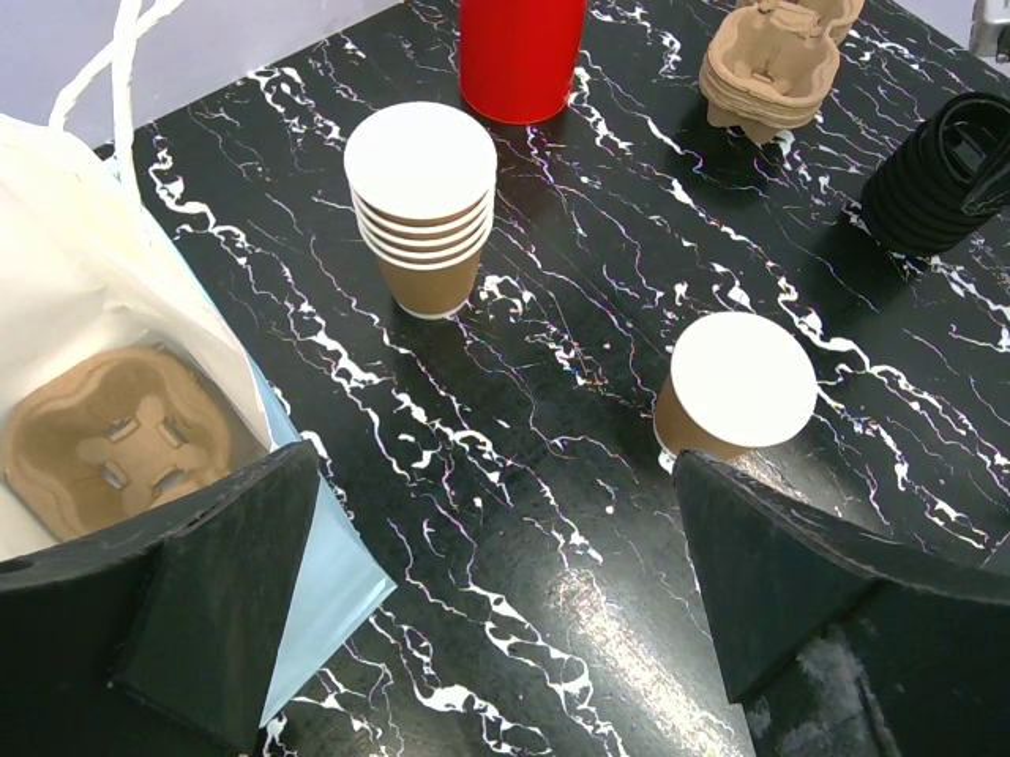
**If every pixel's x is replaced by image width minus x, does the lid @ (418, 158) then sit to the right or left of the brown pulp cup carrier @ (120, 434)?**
left

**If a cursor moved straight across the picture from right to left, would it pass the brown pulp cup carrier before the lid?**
no

